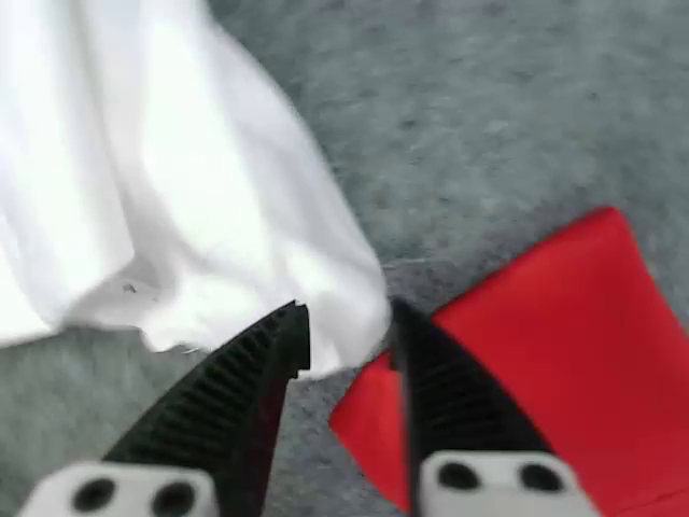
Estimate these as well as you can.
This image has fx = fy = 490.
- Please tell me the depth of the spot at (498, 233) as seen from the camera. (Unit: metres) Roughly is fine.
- Its depth is about 0.19 metres.
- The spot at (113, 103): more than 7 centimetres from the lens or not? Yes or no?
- Yes
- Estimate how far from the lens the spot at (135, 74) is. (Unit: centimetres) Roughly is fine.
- Somewhere near 16 centimetres.
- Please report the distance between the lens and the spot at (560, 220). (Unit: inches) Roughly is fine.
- About 8 inches from the camera.
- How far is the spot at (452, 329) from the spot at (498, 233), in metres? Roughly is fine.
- roughly 0.04 metres
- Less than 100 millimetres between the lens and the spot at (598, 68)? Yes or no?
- No
